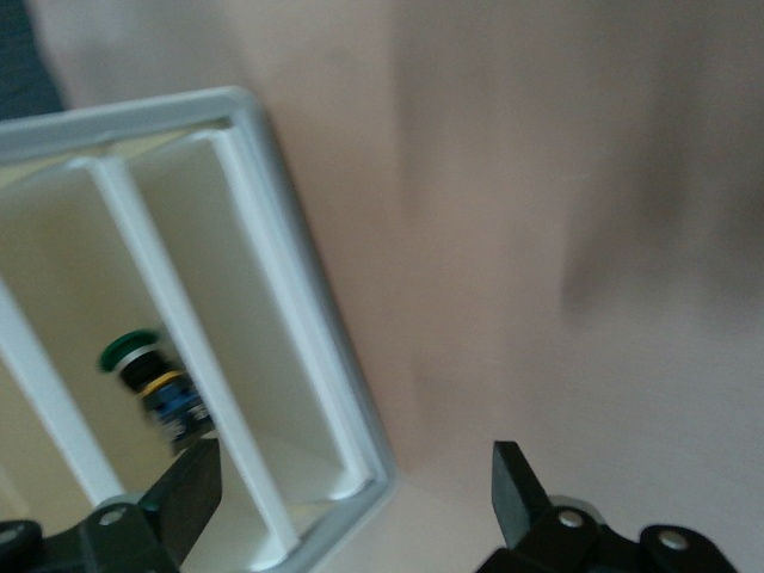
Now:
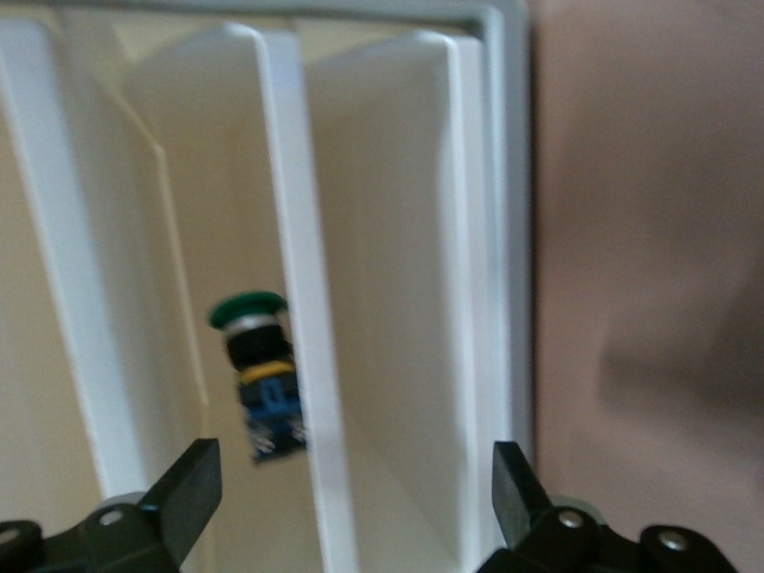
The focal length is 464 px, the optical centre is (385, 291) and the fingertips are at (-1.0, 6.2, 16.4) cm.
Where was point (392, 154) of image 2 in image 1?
[199, 207]
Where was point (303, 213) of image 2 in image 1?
[158, 264]
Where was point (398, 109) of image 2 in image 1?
[192, 174]
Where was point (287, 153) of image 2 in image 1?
[136, 230]
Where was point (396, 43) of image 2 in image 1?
[178, 142]
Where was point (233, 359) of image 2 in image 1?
[129, 384]
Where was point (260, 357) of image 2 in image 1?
[151, 375]
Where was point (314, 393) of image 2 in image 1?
[209, 382]
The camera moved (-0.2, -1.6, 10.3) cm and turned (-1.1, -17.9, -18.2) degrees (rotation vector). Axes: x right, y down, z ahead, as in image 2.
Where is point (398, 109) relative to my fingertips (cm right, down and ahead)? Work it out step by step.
Same point in image 1: (192, 174)
Lens distortion: small
With the camera's turn undone = (192, 174) rotated by (1.1, 17.9, 18.2) degrees = (388, 143)
Disparity in y = 143 - 109 = 34 px
Pixels from centre = 143 - 291 = -148 px
Depth = (focal length * move down - pixels from centre * move ahead) / disparity = (464 * (-1.6) - (-148) * 10.3) / 34 = (-742.4 - (-1524.4)) / 34 = 782 / 34 = 23.0 cm
Right of the camera = (x - centre x) * depth / focal length = (398 - 385) * 23.0 / 464 = 0.6 cm
Down from the camera = (y - centre y) * depth / focal length = (109 - 291) * 23.0 / 464 = -9.0 cm
From the fingertips = (right, down, depth) - fingertips = (0.6, -9.0, 23.0) - (-1.0, 6.2, 16.4) = (1.6, -15.2, 6.6) cm
Between the fingers? no
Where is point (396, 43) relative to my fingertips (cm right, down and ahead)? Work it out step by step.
Same point in image 1: (178, 142)
Lens distortion: small
With the camera's turn undone = (178, 142) rotated by (1.1, 17.9, 18.2) degrees = (385, 111)
Disparity in y = 111 - 43 = 68 px
Pixels from centre = 111 - 291 = -180 px
Depth = (focal length * move down - pixels from centre * move ahead) / disparity = (464 * (-1.6) - (-180) * 10.3) / 68 = (-742.4 - (-1854)) / 68 = 1111.6 / 68 = 16.3 cm
Right of the camera = (x - centre x) * depth / focal length = (396 - 385) * 16.3 / 464 = 0.4 cm
Down from the camera = (y - centre y) * depth / focal length = (43 - 291) * 16.3 / 464 = -8.7 cm
From the fingertips = (right, down, depth) - fingertips = (0.4, -8.7, 16.3) - (-1.0, 6.2, 16.4) = (1.4, -14.9, -0.1) cm
Between the fingers? no
